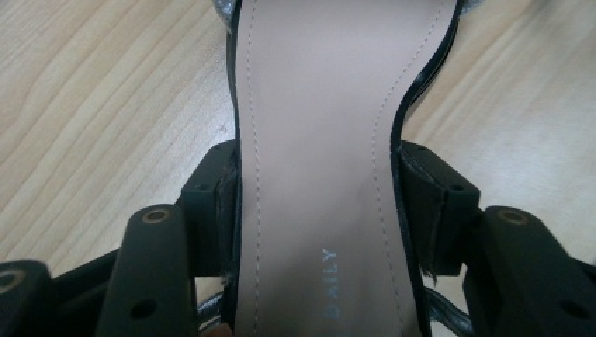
Depth comparison between the point at (104, 72) and the point at (172, 228): which is farther? Reply in plain English. Checking the point at (104, 72) against the point at (172, 228), the farther from the camera turns out to be the point at (104, 72).
Depth comparison between the point at (333, 83) and the point at (73, 32): which is farther? Reply in plain English. Checking the point at (333, 83) against the point at (73, 32), the farther from the camera turns out to be the point at (73, 32).
Depth comparison between the point at (179, 242) and the point at (324, 150): which is farther? Reply in plain English. Checking the point at (179, 242) against the point at (324, 150), the farther from the camera turns out to be the point at (324, 150).
how far the point at (179, 242) from the point at (324, 150)
In meters, please. Reply in plain English. Straight-line distance, the point at (179, 242) to the point at (324, 150): 0.052 m.
Estimate the camera's range to the point at (69, 322). In meters, please. Reply in plain English. The distance between the lens and the point at (69, 322) is 0.061 m.
